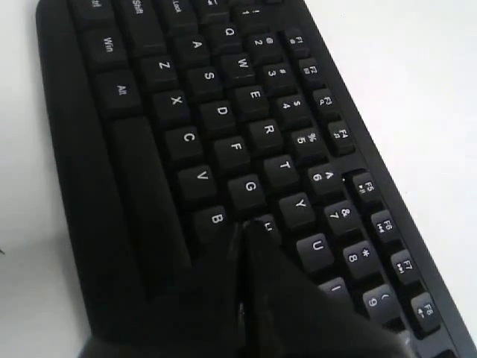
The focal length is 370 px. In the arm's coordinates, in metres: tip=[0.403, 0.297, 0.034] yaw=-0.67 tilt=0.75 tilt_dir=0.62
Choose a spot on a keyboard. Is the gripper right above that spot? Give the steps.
Keyboard: pixel (223, 112)
Spot straight below the gripper: (222, 272)
Gap right in the image ≈ -0.002 m
Gap up in the image ≈ 0.071 m
Image right, in the arm's axes = (cos(yaw), sin(yaw)) = (cos(-0.67), sin(-0.67)) = (0.784, -0.621)
Image up, in the arm's axes = (-sin(yaw), cos(yaw)) = (0.621, 0.784)
Move = gap right × image right + gap up × image up = -0.002 × (0.784, -0.621) + 0.071 × (0.621, 0.784) = (0.043, 0.057) m
Target = tip + move = (0.403, 0.297) + (0.043, 0.057) = (0.446, 0.354) m
Distance to move = √(0.043² + 0.057²) = 0.071 m
Lined up (within 0.02 m)? 0.071 ≥ 0.02, so no
